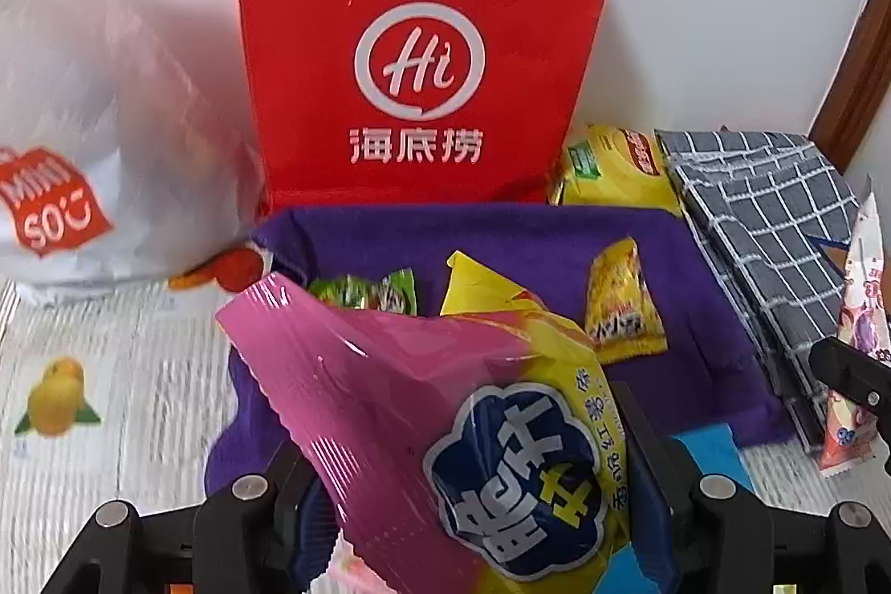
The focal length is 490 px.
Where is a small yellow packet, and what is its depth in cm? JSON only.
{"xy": [622, 322], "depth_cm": 33.4}
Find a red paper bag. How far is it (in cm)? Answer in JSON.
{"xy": [421, 21], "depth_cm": 27.4}
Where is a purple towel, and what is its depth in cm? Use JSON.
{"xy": [707, 380], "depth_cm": 33.2}
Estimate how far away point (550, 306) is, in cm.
37.0
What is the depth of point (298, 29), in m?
0.259
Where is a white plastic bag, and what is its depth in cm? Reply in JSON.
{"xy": [114, 176], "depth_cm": 24.1}
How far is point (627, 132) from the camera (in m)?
0.480
